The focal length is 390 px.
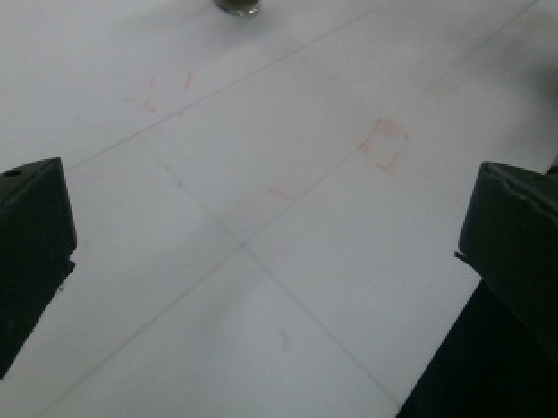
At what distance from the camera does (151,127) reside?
229mm

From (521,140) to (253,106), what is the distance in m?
0.224

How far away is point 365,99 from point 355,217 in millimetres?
109

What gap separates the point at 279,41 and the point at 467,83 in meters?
0.170

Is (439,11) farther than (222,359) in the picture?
Yes

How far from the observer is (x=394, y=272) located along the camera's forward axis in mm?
227

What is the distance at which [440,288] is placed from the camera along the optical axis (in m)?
0.231

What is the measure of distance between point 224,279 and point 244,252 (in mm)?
19

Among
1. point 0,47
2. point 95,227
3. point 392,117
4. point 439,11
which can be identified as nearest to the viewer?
point 95,227

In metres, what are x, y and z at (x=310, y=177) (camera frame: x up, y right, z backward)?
(0.019, 0.019, -0.245)

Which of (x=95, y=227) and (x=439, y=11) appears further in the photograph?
(x=439, y=11)

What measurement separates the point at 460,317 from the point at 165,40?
0.857 feet

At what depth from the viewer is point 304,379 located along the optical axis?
0.181 meters

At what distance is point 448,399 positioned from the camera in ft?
0.642

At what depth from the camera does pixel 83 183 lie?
19.7cm

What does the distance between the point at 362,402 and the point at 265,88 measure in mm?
204

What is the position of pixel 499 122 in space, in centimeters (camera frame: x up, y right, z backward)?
(7.1, 18.0, -33.5)

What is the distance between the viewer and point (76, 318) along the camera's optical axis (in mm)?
163

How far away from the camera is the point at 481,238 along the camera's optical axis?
3.35 inches

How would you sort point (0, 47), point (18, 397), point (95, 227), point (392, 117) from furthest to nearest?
point (392, 117)
point (0, 47)
point (95, 227)
point (18, 397)

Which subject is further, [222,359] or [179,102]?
[179,102]

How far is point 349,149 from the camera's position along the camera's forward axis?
0.879 feet

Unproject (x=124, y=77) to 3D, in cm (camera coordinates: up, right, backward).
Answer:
(8.5, -10.1, -24.3)
